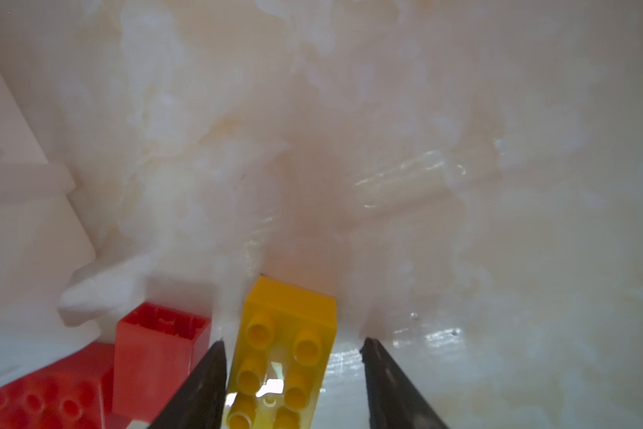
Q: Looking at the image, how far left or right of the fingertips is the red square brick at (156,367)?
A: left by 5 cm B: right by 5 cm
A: A
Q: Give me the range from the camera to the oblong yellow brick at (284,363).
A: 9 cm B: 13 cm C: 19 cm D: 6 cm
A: A
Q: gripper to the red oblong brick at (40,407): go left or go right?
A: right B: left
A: B
